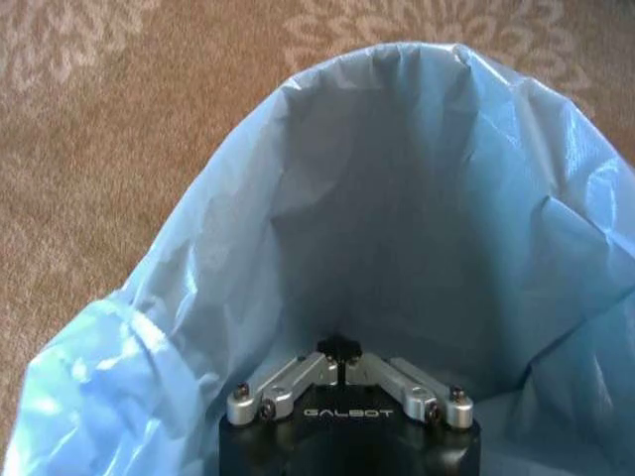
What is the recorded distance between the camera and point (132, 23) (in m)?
0.422

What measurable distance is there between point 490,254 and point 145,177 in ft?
1.229

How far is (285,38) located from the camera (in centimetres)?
43.9

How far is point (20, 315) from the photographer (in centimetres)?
34.4

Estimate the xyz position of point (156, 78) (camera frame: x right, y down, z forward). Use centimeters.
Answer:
(-21.3, -15.5, 41.0)

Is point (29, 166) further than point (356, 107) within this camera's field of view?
Yes

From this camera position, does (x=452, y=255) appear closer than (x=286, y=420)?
No

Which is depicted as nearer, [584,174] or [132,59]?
[584,174]

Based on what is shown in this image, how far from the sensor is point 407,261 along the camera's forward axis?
7.48 inches

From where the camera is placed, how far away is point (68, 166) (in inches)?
14.91

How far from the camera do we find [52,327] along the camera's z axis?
34.4cm

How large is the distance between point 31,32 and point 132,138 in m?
0.171

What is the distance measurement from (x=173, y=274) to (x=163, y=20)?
423mm

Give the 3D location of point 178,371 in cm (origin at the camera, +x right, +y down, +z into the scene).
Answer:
(-4.8, 3.3, 10.7)

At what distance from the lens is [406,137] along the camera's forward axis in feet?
0.511

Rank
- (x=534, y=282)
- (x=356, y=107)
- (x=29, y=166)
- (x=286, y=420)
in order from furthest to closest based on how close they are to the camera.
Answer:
(x=29, y=166) > (x=534, y=282) > (x=356, y=107) > (x=286, y=420)

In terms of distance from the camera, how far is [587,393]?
0.530 feet

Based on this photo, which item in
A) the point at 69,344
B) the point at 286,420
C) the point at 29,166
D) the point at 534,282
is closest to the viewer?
the point at 69,344

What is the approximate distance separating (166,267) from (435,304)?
156mm

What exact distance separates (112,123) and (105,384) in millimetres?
385

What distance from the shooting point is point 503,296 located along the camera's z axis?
0.179 metres

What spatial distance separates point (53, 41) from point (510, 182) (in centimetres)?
52.8

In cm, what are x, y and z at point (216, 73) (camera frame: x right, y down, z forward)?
(-13.8, -16.3, 41.9)
